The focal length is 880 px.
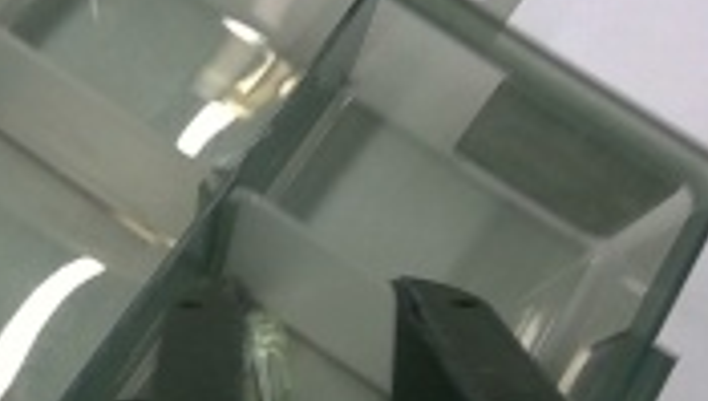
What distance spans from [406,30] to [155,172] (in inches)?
1.99

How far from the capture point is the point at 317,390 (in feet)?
0.521

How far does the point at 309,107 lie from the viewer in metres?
0.153

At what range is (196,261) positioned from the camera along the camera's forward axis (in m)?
0.141

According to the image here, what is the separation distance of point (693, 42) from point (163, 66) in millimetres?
114

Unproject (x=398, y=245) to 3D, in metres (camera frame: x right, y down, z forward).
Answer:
(0.008, 0.009, 0.172)

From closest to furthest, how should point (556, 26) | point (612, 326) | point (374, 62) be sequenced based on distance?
point (612, 326)
point (374, 62)
point (556, 26)

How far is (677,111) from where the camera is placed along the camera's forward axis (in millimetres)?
196

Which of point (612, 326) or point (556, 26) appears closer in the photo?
point (612, 326)

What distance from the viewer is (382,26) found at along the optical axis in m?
0.159

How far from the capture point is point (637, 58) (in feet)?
0.651

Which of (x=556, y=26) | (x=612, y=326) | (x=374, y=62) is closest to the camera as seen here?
(x=612, y=326)

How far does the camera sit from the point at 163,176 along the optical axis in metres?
0.137

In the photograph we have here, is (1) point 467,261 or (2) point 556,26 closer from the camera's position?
(1) point 467,261

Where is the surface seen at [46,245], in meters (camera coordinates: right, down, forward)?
(-0.057, 0.008, 0.159)

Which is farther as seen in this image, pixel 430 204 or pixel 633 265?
pixel 430 204

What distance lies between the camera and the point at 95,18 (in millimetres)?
177

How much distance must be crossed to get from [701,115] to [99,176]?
12.6cm

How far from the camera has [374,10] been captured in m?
0.156

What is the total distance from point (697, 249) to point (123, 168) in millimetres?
90

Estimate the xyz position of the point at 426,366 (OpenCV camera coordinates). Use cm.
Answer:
(0.7, 1.7, 9.0)

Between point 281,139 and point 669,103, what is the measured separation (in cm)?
9.3

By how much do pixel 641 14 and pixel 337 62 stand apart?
3.22 inches
